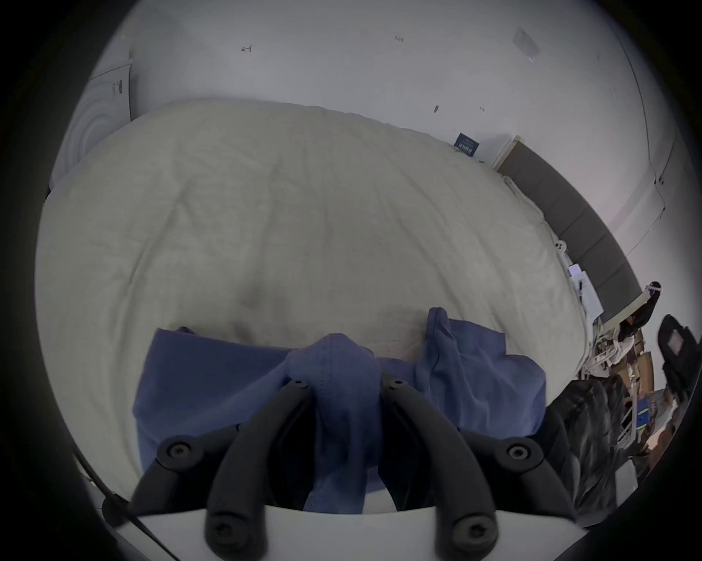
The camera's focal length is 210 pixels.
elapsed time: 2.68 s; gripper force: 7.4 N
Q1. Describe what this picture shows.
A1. A gripper with dark fingers is pinching a piece of blue fabric over a bed with a pale sheet, with a white wall behind and clutter off to the right.

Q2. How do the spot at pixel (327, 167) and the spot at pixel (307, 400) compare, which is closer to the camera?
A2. the spot at pixel (307, 400)

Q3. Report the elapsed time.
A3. The elapsed time is 2.68 s.

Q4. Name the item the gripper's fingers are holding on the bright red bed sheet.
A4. Blue fabric, but the sheet is pale beige.

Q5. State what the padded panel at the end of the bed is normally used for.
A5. A headboard is normally used to support or cushion a person's back and head when sitting up in bed.

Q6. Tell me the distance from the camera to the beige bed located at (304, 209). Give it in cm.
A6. 25 cm

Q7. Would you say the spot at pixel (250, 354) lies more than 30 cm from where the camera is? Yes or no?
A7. no

